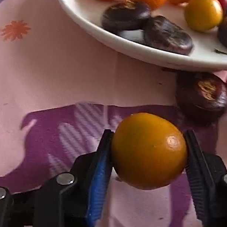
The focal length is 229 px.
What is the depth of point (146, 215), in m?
0.11
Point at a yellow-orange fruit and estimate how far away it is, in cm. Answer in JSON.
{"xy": [149, 151], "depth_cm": 9.4}
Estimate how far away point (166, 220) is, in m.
0.11
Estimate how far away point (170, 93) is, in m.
0.18
